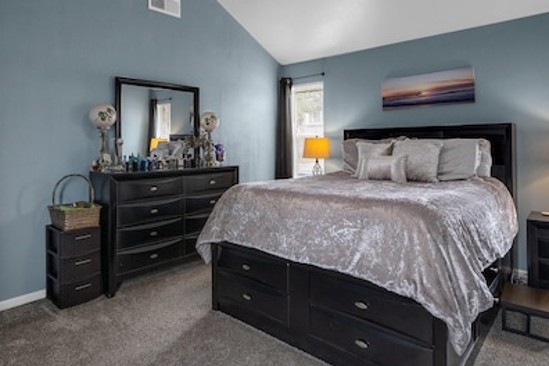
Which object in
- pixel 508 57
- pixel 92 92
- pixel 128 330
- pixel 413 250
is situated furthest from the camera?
pixel 508 57

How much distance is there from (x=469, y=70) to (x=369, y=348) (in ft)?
10.2

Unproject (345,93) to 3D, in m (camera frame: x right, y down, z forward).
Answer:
(0.92, -1.20, 4.67)

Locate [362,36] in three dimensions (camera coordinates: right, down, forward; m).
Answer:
(1.05, -1.79, 4.24)

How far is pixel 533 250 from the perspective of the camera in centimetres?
315

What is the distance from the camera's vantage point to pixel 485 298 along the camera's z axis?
77.5 inches

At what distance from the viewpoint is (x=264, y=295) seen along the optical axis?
2.45m

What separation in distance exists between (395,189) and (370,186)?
8.4 inches

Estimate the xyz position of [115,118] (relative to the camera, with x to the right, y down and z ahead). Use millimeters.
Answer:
(-1497, -609, 3123)

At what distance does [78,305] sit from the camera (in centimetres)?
277

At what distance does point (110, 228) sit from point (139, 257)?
0.39 m

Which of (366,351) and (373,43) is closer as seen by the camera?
(366,351)

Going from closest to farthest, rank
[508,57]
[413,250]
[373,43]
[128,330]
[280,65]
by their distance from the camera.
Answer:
[413,250] < [128,330] < [508,57] < [373,43] < [280,65]

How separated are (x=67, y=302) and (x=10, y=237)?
2.26ft

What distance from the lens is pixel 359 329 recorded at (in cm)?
205

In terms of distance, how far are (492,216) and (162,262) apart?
267 cm

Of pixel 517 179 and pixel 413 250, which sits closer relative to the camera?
pixel 413 250

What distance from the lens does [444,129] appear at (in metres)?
3.89

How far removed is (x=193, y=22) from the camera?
3.84 meters

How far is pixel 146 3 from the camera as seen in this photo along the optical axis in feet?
11.0

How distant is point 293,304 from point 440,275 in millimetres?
902

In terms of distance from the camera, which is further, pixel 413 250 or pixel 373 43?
pixel 373 43

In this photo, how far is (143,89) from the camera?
3.41 m
